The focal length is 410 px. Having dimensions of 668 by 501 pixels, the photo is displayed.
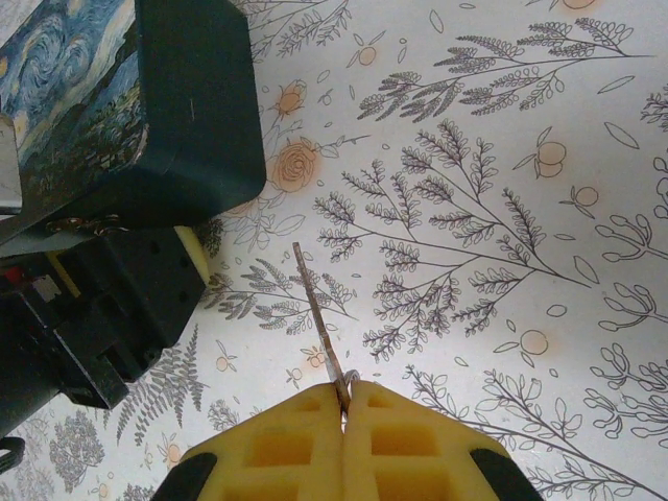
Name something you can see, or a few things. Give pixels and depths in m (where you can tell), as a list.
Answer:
- blue starry tin box (157, 114): 0.163 m
- floral table (501, 156): 0.159 m
- key (316, 318)

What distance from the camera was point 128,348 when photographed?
17.8 cm

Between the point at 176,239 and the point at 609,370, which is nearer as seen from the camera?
the point at 609,370

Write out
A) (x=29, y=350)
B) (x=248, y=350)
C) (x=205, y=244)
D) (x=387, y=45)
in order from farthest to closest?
(x=205, y=244)
(x=248, y=350)
(x=387, y=45)
(x=29, y=350)

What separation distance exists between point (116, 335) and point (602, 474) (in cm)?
18.8

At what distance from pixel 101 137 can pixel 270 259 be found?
0.311 feet

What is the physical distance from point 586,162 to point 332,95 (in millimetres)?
120

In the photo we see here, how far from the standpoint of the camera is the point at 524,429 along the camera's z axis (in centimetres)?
14.5

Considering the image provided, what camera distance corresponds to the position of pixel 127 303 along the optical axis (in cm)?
18.1

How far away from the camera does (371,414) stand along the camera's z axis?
0.245 feet

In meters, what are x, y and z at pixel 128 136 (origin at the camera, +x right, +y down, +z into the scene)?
(-0.082, -0.045, 0.160)

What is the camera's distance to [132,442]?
263mm

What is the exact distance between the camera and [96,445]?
28.3cm

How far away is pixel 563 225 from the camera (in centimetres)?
14.5

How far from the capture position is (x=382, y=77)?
0.192 m

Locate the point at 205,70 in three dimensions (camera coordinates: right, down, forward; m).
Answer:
(-0.064, -0.087, 0.196)

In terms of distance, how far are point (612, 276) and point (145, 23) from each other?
204 mm

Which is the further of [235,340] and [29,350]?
[235,340]
